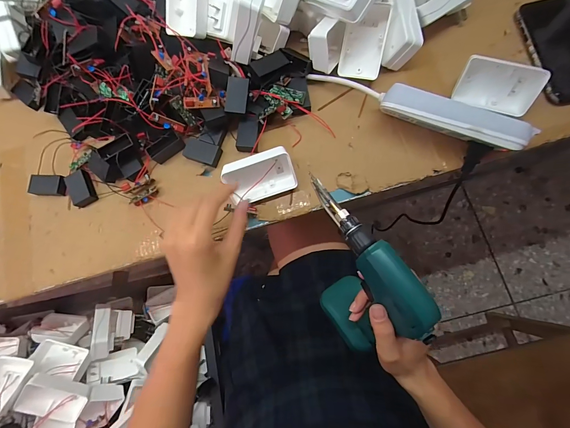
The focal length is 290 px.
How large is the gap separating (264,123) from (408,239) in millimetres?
885

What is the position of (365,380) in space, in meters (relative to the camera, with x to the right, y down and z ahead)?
(0.116, 0.238, 0.422)

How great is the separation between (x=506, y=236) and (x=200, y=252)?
112.1 cm

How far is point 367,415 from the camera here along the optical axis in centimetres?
39.2

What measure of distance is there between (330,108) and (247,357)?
1.393ft

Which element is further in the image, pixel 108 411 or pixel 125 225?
pixel 108 411

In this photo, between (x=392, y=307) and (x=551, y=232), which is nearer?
(x=392, y=307)

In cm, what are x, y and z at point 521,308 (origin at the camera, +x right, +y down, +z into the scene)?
(79.2, 31.8, 98.7)

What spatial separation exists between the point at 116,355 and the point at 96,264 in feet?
0.773

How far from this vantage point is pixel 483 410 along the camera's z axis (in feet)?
2.219

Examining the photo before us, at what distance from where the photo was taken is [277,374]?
45.8cm

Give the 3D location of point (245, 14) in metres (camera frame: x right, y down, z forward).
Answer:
(-0.048, -0.240, 0.355)

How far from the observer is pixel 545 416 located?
2.307 feet

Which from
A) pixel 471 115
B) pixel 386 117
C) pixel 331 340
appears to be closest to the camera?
pixel 471 115

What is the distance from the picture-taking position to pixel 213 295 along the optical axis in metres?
0.316

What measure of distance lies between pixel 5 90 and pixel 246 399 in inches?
24.71

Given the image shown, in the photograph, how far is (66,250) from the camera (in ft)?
1.406

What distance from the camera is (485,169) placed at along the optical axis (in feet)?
3.533

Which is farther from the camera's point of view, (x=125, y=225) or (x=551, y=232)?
(x=551, y=232)

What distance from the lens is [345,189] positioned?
396mm

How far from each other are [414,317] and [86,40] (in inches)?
20.86

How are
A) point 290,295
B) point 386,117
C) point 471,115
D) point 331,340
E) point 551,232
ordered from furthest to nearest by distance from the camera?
1. point 551,232
2. point 290,295
3. point 331,340
4. point 386,117
5. point 471,115

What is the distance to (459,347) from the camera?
3.308 feet
